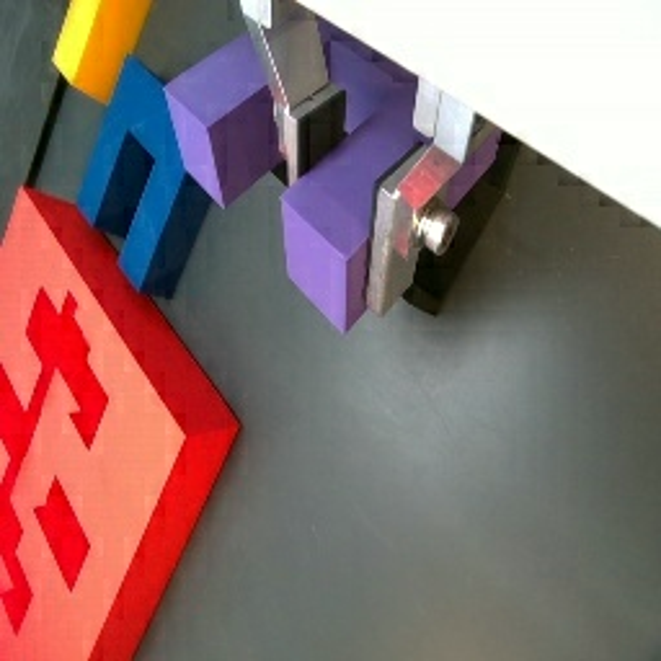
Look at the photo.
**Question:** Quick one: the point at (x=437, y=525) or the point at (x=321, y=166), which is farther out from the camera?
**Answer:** the point at (x=437, y=525)

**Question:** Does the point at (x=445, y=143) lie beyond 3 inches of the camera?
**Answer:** yes

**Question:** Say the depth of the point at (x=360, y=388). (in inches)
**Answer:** Maybe 9.4 inches.

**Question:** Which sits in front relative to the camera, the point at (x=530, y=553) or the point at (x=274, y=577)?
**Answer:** the point at (x=530, y=553)

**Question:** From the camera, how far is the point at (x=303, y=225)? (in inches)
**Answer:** 5.5 inches.

